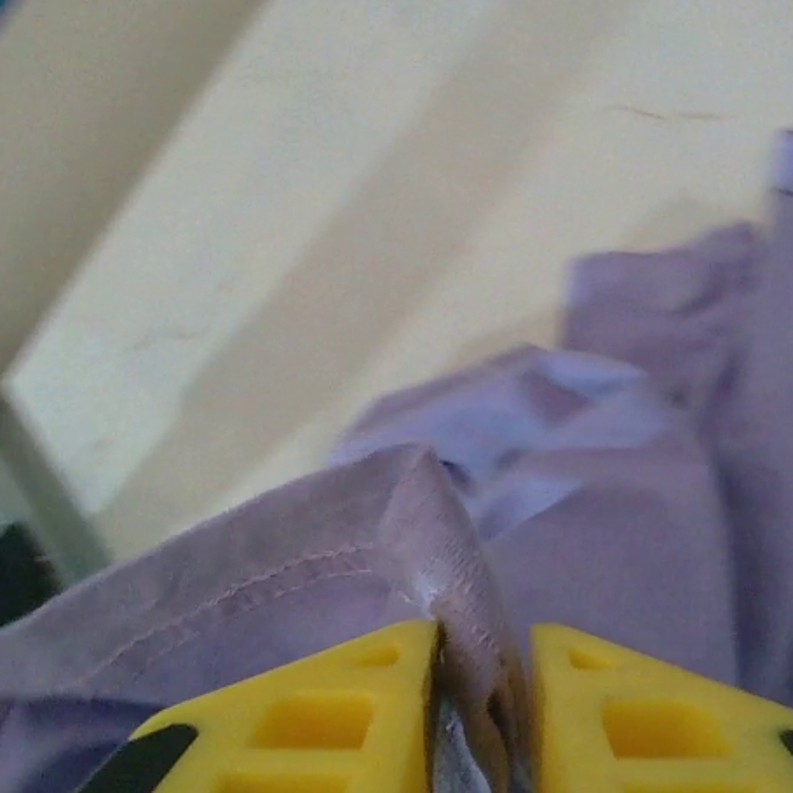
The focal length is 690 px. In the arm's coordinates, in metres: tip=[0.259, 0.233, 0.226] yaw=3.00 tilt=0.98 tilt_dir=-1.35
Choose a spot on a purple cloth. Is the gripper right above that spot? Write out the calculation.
Purple cloth: at (760, 478)
Going straight down, the gripper lands at: (485, 654)
Gap right in the image ≈ 0.026 m
Gap up in the image ≈ 0.068 m
Image right, in the arm's axes = (cos(yaw), sin(yaw)) = (cos(3.00), sin(3.00)) = (-0.990, 0.141)
Image up, in the arm's axes = (-sin(yaw), cos(yaw)) = (-0.141, -0.990)
Move = gap right × image right + gap up × image up = 0.026 × (-0.990, 0.141) + 0.068 × (-0.141, -0.990) = (-0.035, -0.064) m
Target = tip + move = (0.259, 0.233) + (-0.035, -0.064) = (0.224, 0.169) m
Distance to move = √((-0.035)² + (-0.064)²) = 0.073 m
Lined up (within 0.02 m)? 0.073 ≥ 0.02, so no
